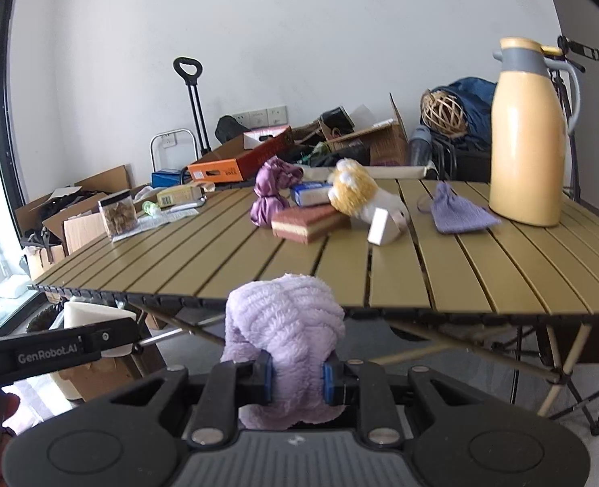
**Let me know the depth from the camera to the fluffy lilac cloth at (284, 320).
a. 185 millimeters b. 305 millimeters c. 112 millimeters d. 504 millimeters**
c. 112 millimeters

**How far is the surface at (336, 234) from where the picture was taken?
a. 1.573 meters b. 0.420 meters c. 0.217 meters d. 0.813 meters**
b. 0.420 meters

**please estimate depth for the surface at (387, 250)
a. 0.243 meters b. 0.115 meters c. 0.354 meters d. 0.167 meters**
c. 0.354 meters

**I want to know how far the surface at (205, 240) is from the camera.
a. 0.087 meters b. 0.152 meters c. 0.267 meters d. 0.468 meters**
d. 0.468 meters

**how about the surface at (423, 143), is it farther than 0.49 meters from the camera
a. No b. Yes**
b. Yes

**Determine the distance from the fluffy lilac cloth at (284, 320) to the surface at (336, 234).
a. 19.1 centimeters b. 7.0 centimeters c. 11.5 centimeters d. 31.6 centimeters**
d. 31.6 centimeters

